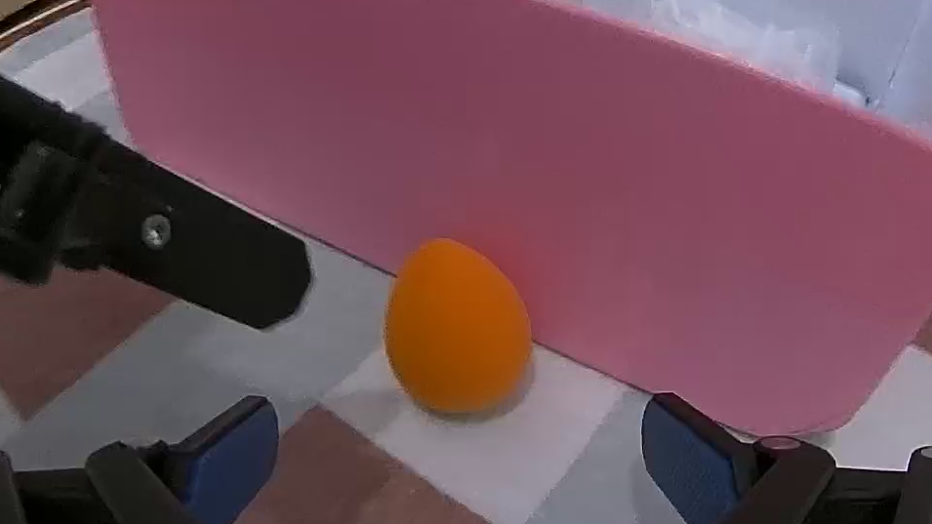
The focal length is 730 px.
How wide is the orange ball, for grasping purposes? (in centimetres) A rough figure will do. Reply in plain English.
Just about 4 cm.
